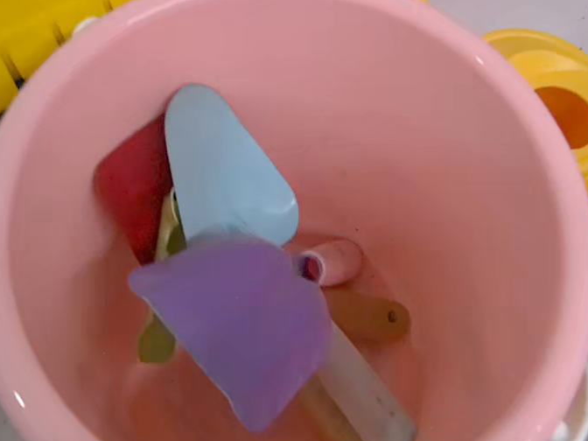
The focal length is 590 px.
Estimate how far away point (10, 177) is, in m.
0.206
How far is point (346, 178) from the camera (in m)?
0.347
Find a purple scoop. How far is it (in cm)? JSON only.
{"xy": [231, 297], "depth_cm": 21.9}
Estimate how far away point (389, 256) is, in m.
0.360
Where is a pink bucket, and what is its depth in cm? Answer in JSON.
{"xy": [412, 140], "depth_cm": 29.2}
